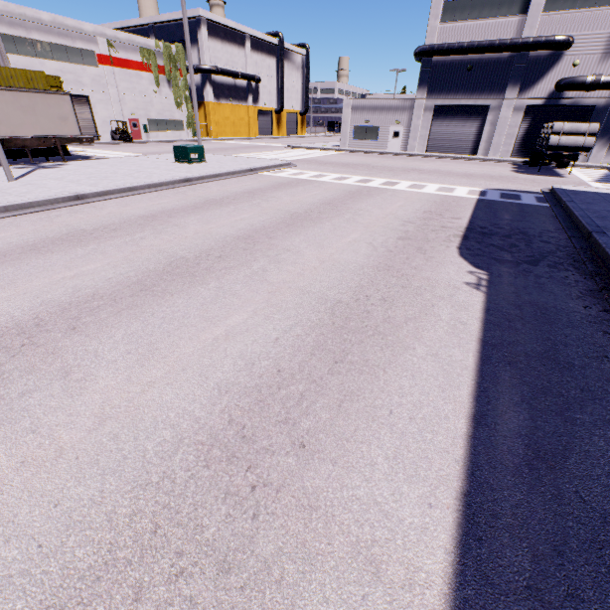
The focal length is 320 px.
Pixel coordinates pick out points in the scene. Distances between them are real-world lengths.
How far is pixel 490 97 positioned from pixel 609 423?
36.5 meters

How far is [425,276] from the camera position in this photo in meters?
6.48

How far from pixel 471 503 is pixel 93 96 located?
157 feet

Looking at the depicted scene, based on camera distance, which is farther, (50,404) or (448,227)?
(448,227)

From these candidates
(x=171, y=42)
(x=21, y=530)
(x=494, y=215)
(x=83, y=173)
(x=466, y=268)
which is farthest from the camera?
(x=171, y=42)

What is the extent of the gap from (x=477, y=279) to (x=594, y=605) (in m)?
5.25

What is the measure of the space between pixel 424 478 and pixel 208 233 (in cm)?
760

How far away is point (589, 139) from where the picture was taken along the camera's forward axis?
767 inches

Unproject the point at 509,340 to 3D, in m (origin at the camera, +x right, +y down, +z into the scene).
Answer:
(2.95, 0.51, 4.61)

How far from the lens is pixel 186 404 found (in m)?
3.40

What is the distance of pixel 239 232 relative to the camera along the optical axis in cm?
866

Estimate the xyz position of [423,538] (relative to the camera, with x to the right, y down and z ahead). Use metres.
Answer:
(0.88, 1.73, 2.37)

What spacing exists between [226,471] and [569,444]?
3.28 metres

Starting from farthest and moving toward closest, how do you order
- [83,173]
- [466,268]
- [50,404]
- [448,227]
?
[83,173] > [448,227] > [466,268] > [50,404]

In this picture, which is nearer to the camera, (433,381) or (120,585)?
(120,585)

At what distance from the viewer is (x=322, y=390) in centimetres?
363

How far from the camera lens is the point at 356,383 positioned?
12.3 ft

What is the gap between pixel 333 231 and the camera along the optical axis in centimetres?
898

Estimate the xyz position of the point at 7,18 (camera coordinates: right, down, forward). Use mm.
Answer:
(-26319, -25366, 27801)

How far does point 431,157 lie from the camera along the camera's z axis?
31.7 metres

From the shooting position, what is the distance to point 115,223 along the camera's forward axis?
30.0 ft

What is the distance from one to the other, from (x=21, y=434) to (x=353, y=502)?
313cm

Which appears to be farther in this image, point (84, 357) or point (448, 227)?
point (448, 227)
